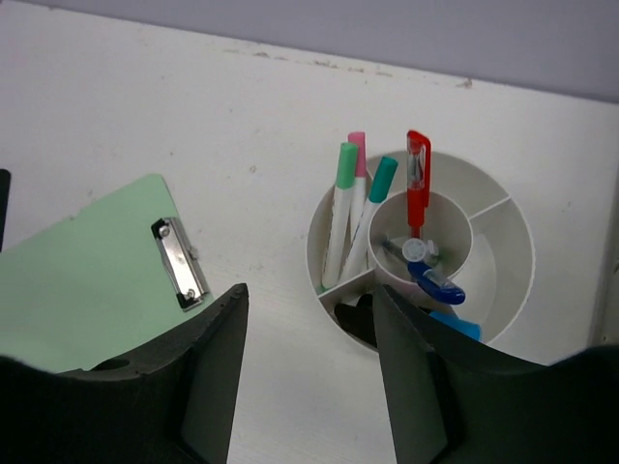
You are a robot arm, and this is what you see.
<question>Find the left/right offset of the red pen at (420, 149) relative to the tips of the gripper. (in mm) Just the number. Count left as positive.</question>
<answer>-62</answer>
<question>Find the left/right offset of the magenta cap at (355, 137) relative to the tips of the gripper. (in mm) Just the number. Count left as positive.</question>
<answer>-32</answer>
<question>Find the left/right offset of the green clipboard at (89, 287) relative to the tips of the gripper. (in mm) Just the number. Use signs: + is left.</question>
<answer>+221</answer>
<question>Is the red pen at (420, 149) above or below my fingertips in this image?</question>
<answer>above</answer>
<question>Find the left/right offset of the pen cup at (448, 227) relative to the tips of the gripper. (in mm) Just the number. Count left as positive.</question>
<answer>-89</answer>
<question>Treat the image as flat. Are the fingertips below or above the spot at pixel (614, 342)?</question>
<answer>above</answer>
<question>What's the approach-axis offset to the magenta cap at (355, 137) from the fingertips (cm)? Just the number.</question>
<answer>14</answer>
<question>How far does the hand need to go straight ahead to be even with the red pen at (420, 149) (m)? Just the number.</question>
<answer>0.09</answer>
